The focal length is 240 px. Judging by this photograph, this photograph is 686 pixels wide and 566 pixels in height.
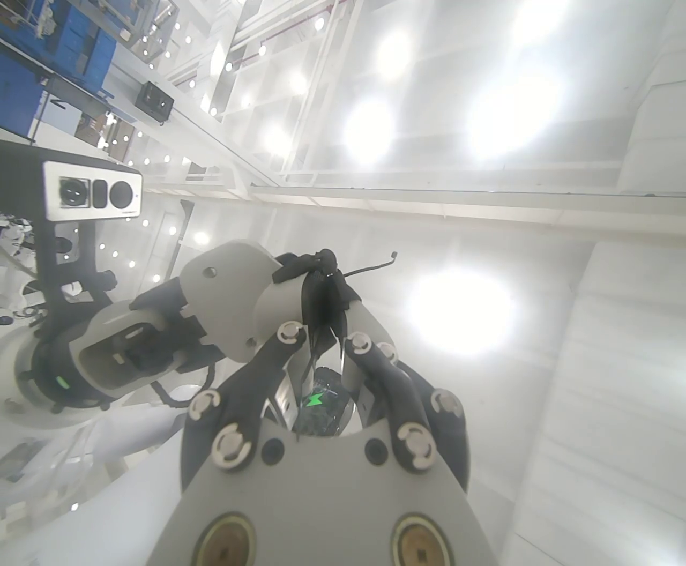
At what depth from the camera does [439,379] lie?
2.079m

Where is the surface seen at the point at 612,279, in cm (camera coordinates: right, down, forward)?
(182.0, -1.1, 154.3)

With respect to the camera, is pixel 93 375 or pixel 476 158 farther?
pixel 476 158

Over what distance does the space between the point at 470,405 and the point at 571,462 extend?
0.598 metres

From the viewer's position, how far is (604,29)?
1847 millimetres

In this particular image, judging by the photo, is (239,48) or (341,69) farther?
(239,48)

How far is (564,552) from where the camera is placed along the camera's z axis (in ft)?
4.232

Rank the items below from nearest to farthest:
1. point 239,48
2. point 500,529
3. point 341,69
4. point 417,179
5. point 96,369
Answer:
1. point 96,369
2. point 500,529
3. point 417,179
4. point 341,69
5. point 239,48

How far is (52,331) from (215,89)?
6.627 meters

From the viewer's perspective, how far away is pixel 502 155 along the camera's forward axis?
1935mm

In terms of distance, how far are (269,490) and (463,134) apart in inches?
115.54

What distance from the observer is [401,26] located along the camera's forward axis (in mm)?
2869

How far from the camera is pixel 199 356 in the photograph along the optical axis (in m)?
0.167

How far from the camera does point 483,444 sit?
71.03 inches

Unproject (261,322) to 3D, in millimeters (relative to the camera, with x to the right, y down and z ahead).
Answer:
(-38, 23, 132)

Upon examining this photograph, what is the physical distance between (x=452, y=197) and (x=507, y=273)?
79.2 centimetres

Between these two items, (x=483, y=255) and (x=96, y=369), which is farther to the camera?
(x=483, y=255)

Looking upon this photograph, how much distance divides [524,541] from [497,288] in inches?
61.69

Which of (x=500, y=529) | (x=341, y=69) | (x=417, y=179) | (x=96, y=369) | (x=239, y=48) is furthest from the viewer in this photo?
(x=239, y=48)

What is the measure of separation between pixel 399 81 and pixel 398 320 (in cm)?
271.5

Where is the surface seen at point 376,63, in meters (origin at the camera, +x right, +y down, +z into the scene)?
(0.578, -2.700, 2.972)

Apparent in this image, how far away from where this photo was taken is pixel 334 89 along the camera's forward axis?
10.257 ft

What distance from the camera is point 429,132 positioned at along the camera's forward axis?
2.483 m
